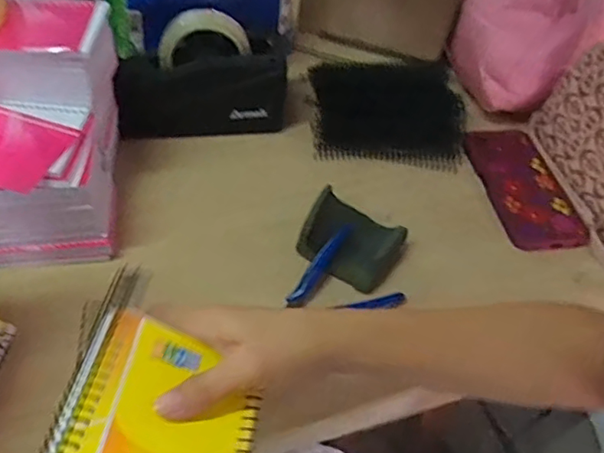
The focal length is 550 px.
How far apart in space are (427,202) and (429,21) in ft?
0.927

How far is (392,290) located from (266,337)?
0.233 m

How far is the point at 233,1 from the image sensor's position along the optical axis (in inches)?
23.97

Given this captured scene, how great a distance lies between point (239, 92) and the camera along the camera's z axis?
610 millimetres

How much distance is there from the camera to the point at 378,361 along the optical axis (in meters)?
0.341

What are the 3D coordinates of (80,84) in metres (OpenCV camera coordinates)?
(-0.187, -0.120, 0.459)

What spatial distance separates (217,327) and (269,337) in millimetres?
33

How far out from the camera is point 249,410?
0.327 meters

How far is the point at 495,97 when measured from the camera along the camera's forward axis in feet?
2.246

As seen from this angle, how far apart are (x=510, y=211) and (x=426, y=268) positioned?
0.426 feet

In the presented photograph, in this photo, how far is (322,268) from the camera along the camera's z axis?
520 millimetres

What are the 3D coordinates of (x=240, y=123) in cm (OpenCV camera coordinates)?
(-7.0, -11.8, 63.1)

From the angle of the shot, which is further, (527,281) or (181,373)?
(527,281)

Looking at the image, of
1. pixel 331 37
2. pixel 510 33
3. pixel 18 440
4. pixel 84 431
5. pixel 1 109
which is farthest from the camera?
pixel 331 37

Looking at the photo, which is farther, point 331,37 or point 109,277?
point 331,37

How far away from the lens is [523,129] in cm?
70.2

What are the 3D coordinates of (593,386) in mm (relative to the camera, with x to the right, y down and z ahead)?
(192, 105, 376)

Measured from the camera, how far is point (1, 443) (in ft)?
1.324

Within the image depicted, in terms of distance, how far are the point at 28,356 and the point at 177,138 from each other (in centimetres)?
28.9

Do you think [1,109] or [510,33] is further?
[510,33]

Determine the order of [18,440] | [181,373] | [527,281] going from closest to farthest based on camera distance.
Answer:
[181,373]
[18,440]
[527,281]

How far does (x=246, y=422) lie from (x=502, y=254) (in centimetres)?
35.3

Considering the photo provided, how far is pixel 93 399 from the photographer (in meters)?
0.292
